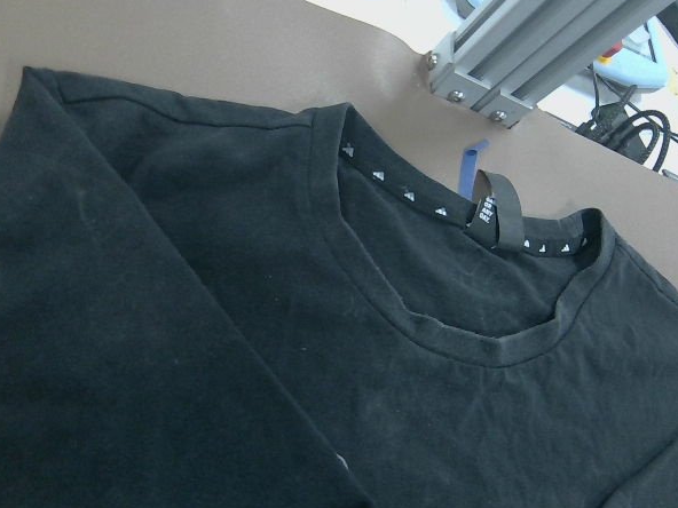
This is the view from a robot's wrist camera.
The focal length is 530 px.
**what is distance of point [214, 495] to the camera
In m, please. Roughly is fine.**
0.19 meters

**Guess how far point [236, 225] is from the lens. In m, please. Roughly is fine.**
0.24 meters

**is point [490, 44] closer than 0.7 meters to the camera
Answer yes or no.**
yes

